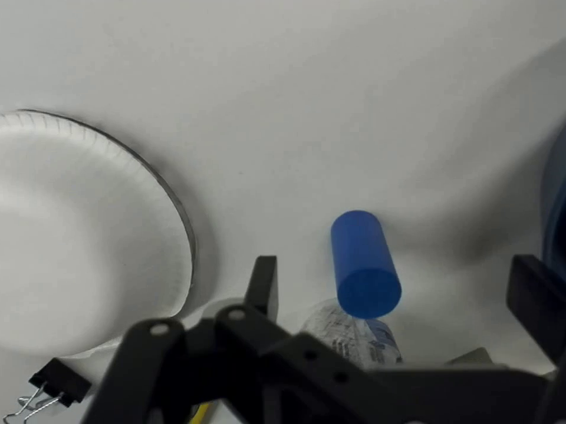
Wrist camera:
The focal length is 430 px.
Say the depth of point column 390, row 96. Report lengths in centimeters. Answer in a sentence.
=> Point column 390, row 96 appears at a camera distance of 21.1 cm.
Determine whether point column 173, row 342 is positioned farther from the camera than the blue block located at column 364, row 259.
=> No
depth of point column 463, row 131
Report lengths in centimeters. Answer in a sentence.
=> Point column 463, row 131 lies at roughly 21.6 cm from the camera.
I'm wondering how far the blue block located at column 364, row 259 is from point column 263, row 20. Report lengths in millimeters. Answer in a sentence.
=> As the crow flies, point column 263, row 20 to the blue block located at column 364, row 259 is 119 mm.
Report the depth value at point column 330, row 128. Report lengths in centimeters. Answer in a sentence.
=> Along the camera's viewing axis, point column 330, row 128 is 22.0 cm out.
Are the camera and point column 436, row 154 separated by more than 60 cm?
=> No
